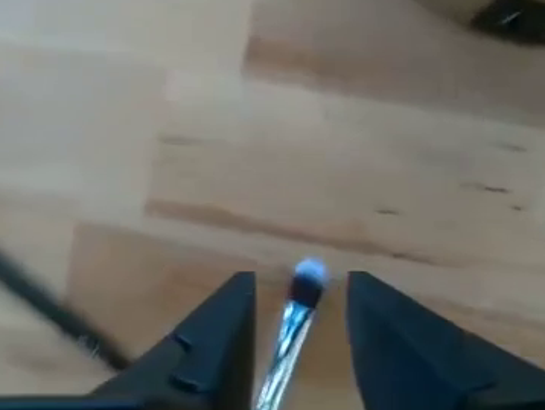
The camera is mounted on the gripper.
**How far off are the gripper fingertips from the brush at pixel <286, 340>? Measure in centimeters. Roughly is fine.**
around 5 centimeters

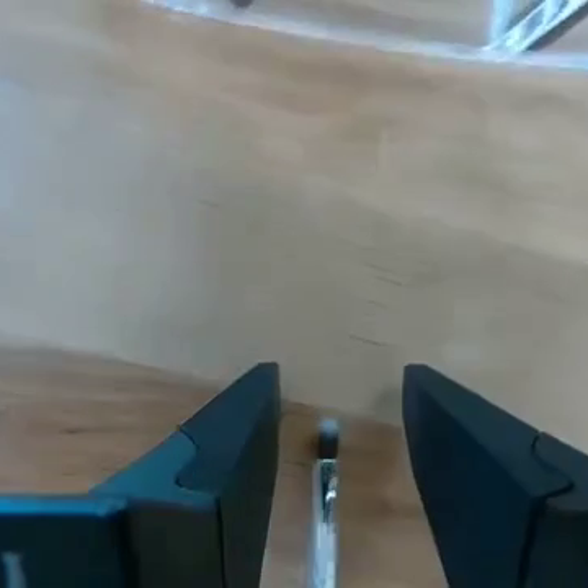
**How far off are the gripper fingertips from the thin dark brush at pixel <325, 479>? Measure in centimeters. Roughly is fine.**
around 2 centimeters

